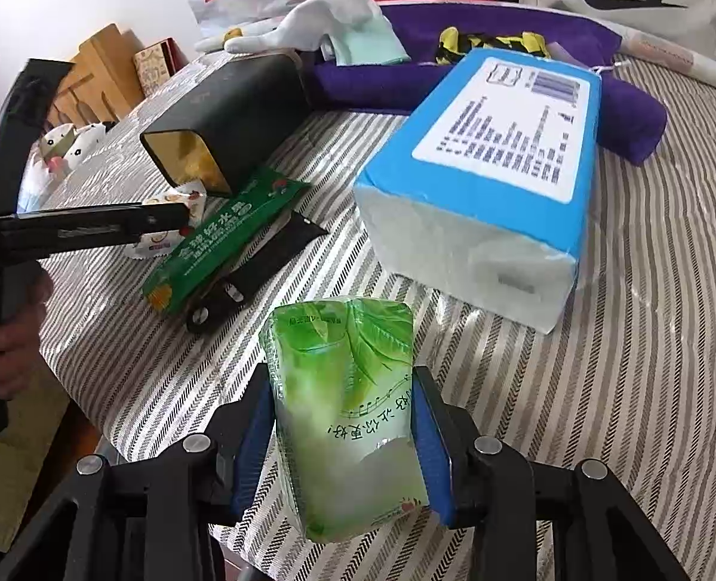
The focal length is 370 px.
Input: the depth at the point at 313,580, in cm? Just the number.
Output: 11.3
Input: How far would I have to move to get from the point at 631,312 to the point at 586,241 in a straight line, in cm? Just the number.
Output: 4.7
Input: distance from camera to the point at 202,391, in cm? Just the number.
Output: 17.0
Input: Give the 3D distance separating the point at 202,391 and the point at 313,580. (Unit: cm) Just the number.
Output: 10.6
